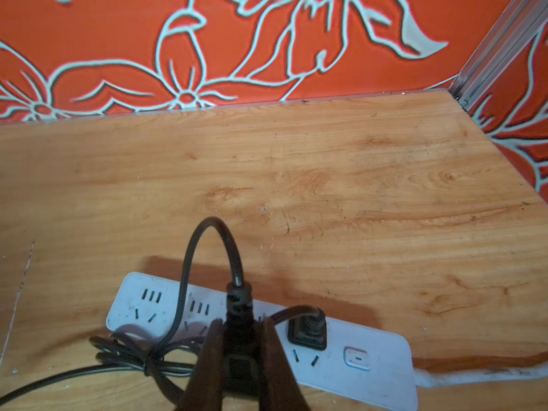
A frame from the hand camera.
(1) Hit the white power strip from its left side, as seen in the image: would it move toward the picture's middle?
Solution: no
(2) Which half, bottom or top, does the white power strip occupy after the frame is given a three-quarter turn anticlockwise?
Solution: bottom
